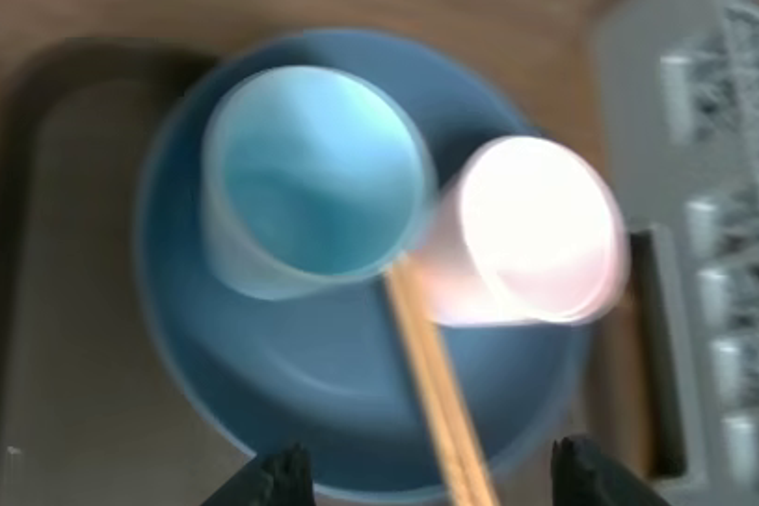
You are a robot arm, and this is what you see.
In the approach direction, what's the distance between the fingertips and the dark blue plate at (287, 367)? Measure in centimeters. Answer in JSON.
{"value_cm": 14.6}
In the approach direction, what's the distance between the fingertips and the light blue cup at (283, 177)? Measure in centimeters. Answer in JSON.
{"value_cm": 19.9}
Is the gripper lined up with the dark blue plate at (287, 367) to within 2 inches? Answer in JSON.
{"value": false}
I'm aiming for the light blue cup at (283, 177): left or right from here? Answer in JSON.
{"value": "left"}
